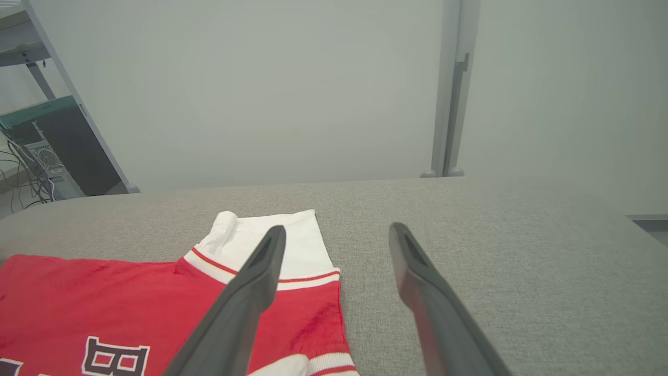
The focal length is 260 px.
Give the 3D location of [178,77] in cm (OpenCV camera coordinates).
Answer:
(-37.1, -26.5, 61.2)

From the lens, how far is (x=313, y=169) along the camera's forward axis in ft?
2.364

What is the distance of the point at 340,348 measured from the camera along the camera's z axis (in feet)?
0.577

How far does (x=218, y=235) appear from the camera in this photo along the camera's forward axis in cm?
27.3

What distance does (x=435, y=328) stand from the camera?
0.212 feet

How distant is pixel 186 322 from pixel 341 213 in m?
0.195

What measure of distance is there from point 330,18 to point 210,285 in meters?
0.548

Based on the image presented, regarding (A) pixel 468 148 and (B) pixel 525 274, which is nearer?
(B) pixel 525 274

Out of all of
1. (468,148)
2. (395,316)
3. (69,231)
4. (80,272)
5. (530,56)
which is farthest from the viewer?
(468,148)

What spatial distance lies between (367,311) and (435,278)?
0.149 meters

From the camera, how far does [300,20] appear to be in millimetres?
541

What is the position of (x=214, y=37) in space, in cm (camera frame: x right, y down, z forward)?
(-26.3, -33.3, 56.4)

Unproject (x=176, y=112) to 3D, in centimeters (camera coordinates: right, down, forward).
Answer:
(-40.5, -19.3, 66.0)

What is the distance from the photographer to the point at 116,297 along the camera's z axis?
0.771ft

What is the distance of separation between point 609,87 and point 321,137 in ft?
2.112

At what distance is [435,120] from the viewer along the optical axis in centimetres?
62.4

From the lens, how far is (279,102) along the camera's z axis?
631 mm

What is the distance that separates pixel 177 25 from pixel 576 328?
31.08 inches

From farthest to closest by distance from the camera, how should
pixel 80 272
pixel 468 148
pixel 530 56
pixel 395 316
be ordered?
pixel 468 148, pixel 530 56, pixel 80 272, pixel 395 316

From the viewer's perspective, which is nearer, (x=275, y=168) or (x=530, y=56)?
(x=530, y=56)

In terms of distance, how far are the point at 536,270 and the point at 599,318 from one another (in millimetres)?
53

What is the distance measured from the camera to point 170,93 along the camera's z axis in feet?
2.077

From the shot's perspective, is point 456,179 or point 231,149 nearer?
point 456,179
